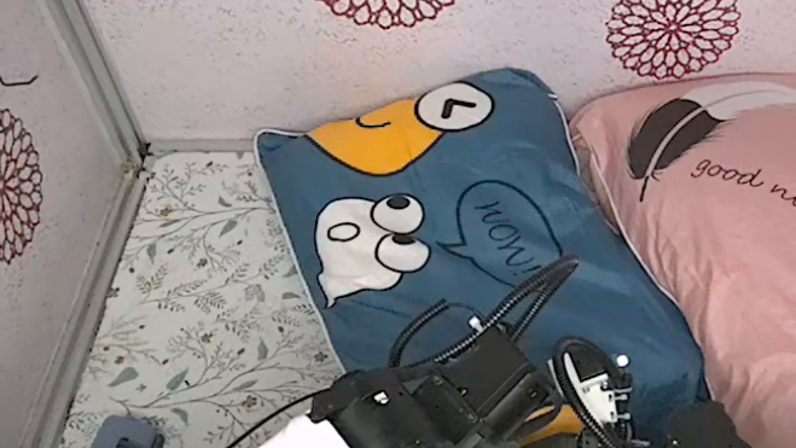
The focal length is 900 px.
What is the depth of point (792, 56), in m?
1.191
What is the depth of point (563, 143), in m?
1.187
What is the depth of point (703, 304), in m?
0.944
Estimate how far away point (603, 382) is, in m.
0.808
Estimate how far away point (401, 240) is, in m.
1.037
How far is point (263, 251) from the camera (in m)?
1.143
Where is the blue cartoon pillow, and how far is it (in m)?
(408, 225), 1.067 m
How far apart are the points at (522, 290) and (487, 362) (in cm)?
5.6
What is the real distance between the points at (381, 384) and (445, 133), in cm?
58.9
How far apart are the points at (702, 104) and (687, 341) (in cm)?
30.5
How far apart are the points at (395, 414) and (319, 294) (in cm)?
49.4
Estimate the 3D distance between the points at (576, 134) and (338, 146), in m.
0.308
